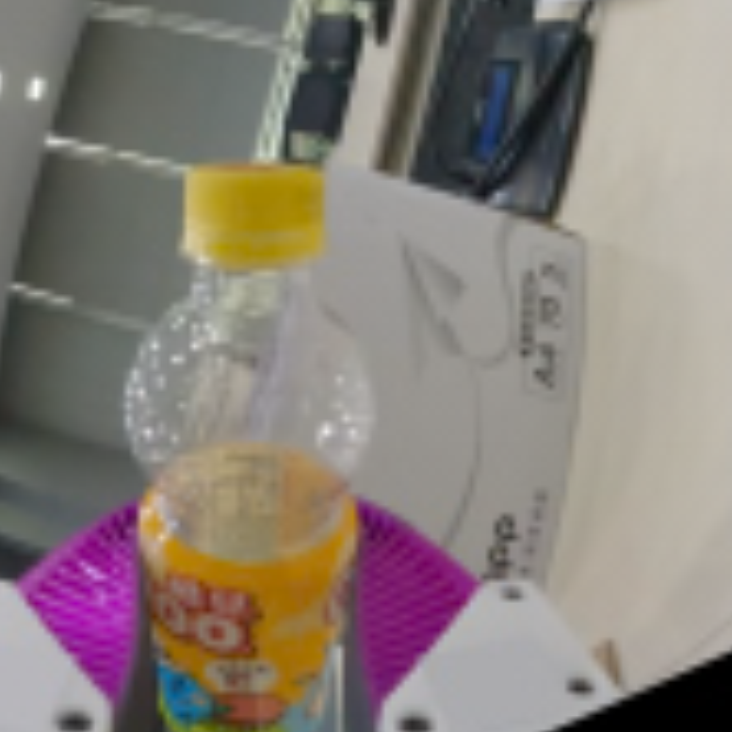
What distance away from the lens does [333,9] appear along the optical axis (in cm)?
454.4

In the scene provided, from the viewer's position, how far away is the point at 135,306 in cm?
482.4

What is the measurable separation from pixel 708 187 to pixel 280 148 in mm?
4929

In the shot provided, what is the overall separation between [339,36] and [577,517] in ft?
16.549

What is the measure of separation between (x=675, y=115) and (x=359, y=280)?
0.814 feet

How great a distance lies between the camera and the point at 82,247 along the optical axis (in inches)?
181.39

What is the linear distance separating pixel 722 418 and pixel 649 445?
0.061 metres

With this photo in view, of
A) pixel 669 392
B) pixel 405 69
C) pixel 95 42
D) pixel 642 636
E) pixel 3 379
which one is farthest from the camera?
pixel 3 379

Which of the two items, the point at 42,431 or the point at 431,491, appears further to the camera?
the point at 42,431

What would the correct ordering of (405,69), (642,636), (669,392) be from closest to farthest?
(642,636), (669,392), (405,69)

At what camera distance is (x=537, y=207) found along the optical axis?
0.488 metres

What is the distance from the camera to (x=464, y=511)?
0.360m

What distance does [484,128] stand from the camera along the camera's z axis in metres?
0.534

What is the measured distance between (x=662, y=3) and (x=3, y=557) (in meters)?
4.878

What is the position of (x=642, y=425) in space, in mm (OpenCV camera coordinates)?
(173, 41, 325)

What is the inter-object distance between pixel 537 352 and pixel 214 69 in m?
5.079

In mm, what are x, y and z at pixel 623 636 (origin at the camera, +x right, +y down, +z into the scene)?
(156, 159, 279)

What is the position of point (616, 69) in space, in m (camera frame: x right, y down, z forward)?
(0.218, -0.227, 0.394)

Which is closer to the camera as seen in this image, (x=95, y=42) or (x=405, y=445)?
(x=405, y=445)

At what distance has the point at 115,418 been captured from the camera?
196.71 inches

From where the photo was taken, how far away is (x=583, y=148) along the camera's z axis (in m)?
0.444

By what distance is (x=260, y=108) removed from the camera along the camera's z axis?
4.684 m

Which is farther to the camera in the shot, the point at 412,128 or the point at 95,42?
the point at 95,42
